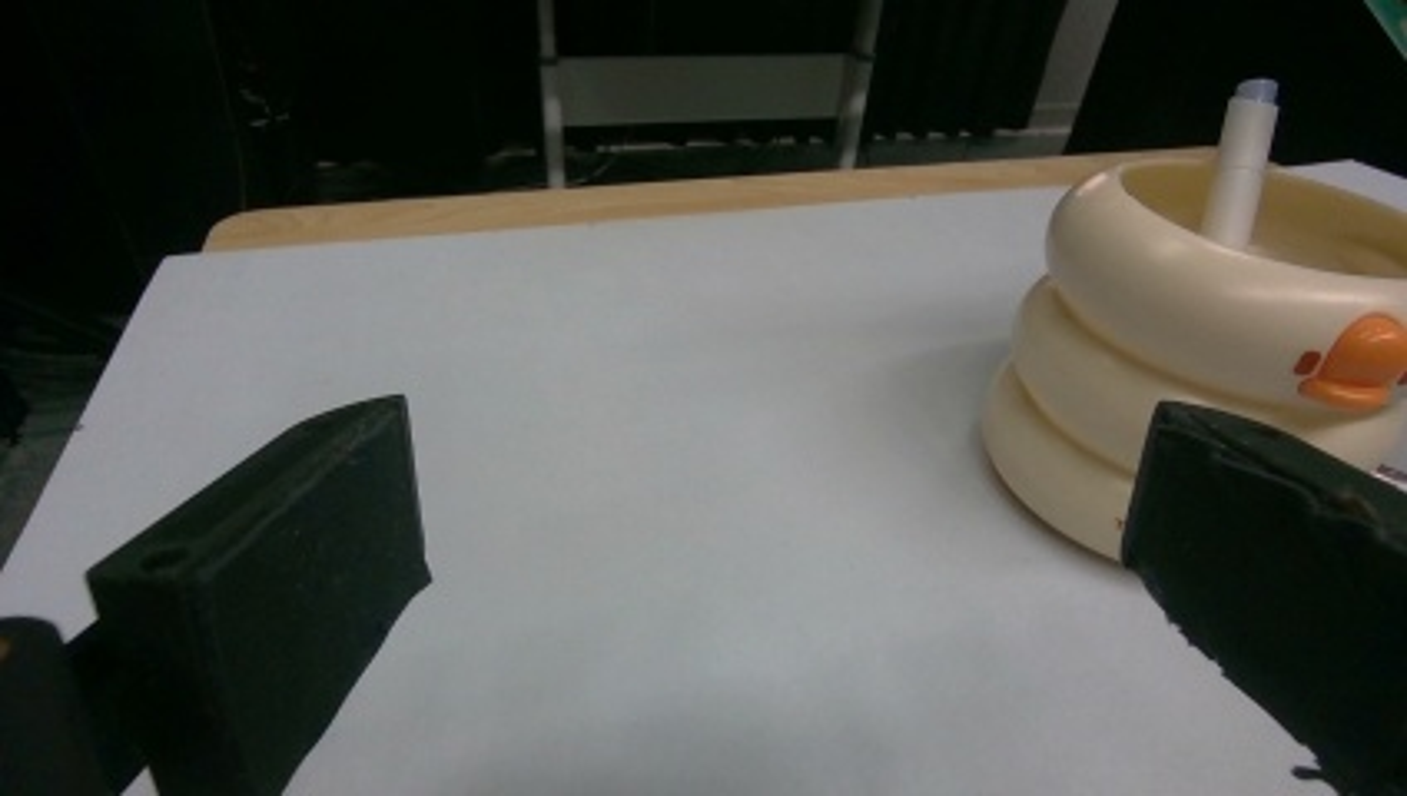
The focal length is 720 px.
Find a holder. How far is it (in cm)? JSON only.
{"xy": [1163, 363], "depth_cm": 18.1}
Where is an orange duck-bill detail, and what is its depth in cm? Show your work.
Pixel: (1352, 356)
Edge pixels: (1352, 323), (1352, 409)
Size in pixels = 409 - 323 = 86 px
Real size: about 1.9 cm
Depth = focal length * real size / size in pixels = 720 * 1.9 / 86 = 15.9 cm
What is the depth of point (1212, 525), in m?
0.074
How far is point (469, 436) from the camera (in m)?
0.247
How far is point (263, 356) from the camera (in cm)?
27.5
